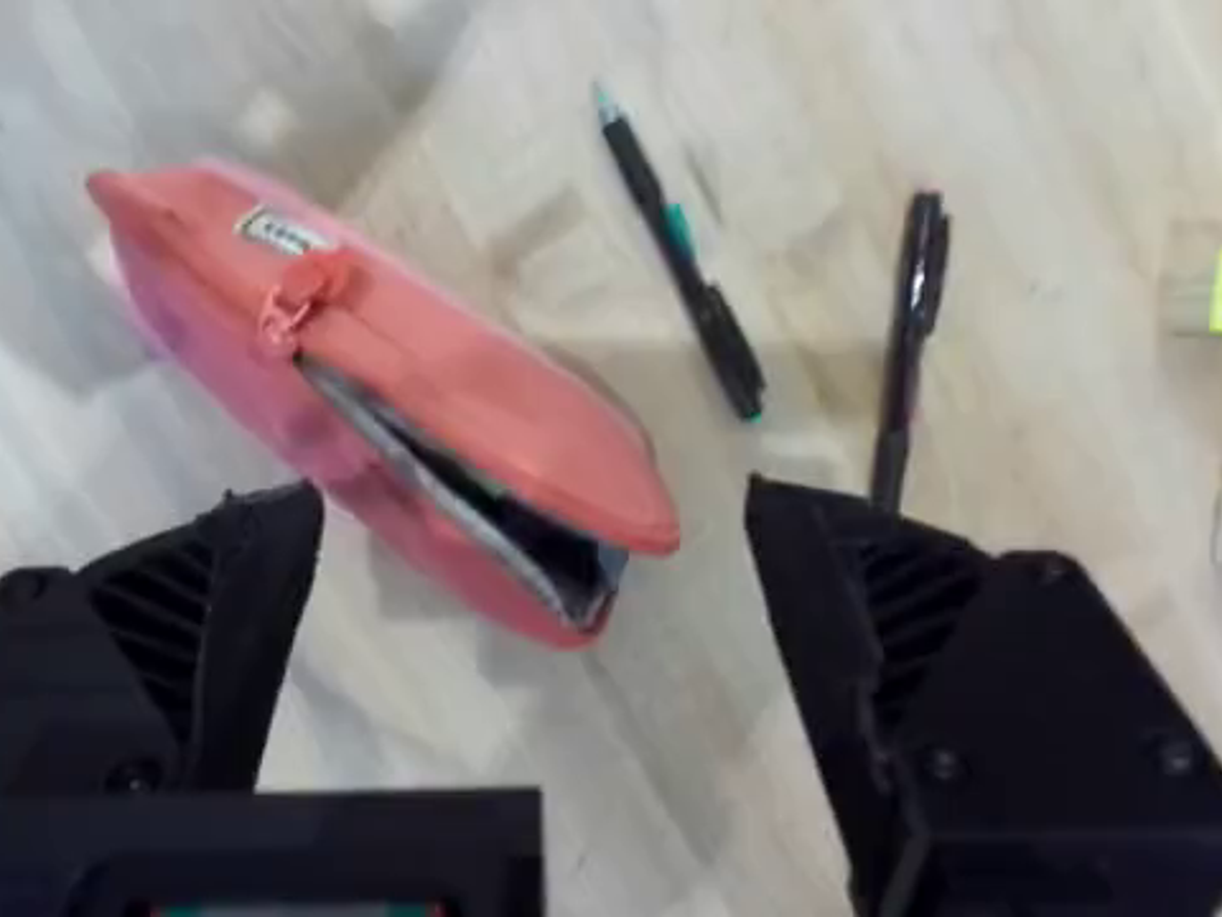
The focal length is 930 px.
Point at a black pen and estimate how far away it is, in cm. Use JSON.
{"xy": [729, 352], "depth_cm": 36.9}
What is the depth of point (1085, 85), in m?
0.36
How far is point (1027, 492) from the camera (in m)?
0.38
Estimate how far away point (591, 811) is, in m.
0.40
